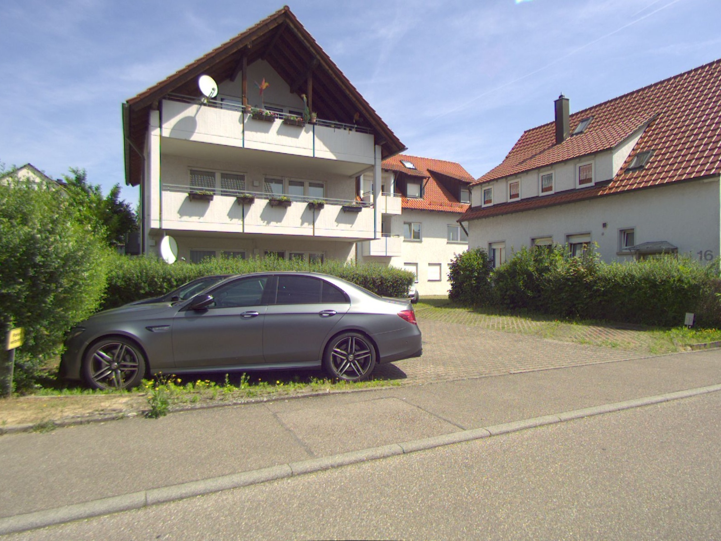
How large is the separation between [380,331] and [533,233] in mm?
15369

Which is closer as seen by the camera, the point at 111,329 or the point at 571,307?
the point at 111,329

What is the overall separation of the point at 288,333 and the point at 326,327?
496 millimetres

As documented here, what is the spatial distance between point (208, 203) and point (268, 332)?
377 inches

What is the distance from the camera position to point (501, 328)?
1190 centimetres

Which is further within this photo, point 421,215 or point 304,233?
point 421,215

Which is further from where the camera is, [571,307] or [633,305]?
[571,307]

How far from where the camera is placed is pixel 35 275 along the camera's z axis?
4.86m

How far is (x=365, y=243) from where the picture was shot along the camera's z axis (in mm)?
29324

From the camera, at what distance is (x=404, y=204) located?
31.1m

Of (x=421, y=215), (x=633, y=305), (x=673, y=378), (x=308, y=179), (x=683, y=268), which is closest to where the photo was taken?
(x=673, y=378)

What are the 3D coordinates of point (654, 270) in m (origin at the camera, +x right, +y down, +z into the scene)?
(8.22, 0.01, 12.49)

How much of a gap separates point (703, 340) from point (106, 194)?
24.4 m

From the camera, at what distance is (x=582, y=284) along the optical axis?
1428 centimetres

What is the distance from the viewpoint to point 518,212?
20.1 m

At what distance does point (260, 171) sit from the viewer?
17293 millimetres

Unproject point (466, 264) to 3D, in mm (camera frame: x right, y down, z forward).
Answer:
(4522, -231, 18992)

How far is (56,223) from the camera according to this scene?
527 centimetres

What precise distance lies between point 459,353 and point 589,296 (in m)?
7.87

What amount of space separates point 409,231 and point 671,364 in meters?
25.0

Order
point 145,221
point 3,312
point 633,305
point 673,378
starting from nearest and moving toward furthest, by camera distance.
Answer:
point 3,312, point 673,378, point 633,305, point 145,221

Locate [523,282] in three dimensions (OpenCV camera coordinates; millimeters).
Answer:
(6005, 425, 16410)

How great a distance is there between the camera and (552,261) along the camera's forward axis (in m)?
15.5
